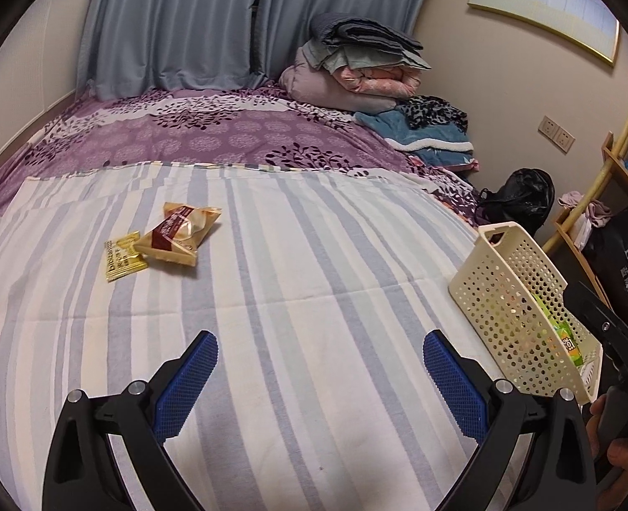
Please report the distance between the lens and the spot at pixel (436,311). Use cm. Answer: 29.9 cm.
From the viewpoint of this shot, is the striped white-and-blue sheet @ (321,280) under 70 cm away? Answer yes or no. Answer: Yes.
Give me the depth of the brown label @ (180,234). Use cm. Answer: 24.8 cm.
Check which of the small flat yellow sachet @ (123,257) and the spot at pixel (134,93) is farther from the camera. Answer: The spot at pixel (134,93).
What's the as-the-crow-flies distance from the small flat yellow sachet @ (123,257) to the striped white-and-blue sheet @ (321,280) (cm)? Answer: 23.7 cm.
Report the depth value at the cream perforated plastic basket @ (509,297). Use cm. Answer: 23.7 cm.
